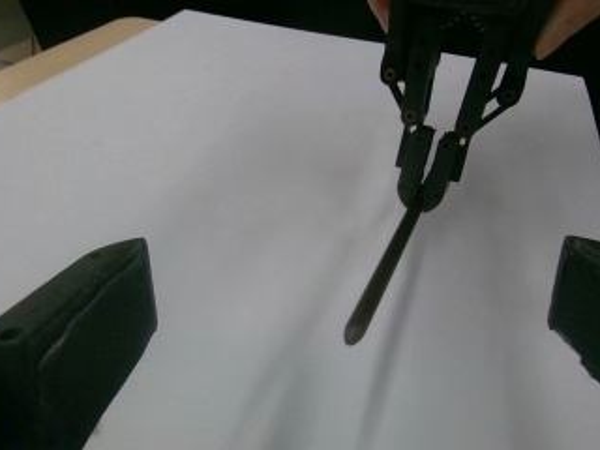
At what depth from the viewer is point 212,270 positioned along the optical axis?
235 millimetres

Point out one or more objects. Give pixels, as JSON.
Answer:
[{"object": "rod", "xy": [385, 274]}]

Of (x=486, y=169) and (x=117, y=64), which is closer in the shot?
(x=486, y=169)

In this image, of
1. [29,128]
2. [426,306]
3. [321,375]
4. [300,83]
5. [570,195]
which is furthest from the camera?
[300,83]

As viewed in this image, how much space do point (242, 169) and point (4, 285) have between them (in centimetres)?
16.1

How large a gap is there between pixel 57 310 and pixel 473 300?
0.214m

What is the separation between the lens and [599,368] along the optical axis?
3.03 inches

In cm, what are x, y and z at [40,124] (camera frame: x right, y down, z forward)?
(-21.4, -8.3, 34.0)

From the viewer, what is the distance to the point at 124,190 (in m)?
0.283

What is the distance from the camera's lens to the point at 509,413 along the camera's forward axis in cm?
18.2

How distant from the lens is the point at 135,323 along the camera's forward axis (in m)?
0.081

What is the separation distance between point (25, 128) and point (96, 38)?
26.4 cm

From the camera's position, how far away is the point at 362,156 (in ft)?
1.061

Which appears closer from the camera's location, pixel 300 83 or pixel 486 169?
pixel 486 169

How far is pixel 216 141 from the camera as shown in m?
0.329

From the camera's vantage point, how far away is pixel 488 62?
0.173 m

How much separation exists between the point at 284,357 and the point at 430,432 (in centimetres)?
7.4

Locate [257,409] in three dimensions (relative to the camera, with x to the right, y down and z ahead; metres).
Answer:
(-0.019, 0.082, 0.181)
